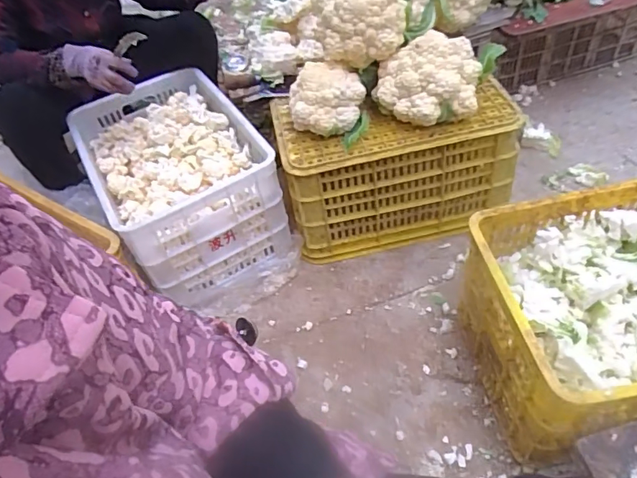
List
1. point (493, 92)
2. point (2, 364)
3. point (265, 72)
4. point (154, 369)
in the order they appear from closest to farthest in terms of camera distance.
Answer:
point (2, 364), point (154, 369), point (493, 92), point (265, 72)

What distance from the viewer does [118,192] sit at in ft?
3.61

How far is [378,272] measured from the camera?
115.5 centimetres

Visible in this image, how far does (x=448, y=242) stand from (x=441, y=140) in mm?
273

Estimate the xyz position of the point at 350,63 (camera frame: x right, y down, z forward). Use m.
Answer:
(0.068, -0.376, 1.059)

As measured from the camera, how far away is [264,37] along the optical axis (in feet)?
4.18

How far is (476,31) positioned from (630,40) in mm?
709

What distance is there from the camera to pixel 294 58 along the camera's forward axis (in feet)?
3.98

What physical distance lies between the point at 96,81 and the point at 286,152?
0.46 metres

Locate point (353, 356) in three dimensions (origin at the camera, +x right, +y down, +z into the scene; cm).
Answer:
(7.4, 24.3, 102.2)

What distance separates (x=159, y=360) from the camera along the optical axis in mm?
300

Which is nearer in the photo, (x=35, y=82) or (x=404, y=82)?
(x=404, y=82)

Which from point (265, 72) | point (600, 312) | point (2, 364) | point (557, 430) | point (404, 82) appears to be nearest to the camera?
point (2, 364)

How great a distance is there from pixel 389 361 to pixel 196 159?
2.053ft

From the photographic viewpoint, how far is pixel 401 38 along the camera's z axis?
1.03 m

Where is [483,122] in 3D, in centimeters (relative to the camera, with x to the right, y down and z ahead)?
(34.9, -24.7, 104.4)

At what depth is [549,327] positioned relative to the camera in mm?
799

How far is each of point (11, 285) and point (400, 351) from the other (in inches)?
36.13

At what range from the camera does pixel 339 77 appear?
1.01 meters

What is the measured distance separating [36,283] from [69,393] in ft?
0.16

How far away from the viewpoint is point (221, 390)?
13.98 inches

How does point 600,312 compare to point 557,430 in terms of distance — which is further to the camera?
point 600,312
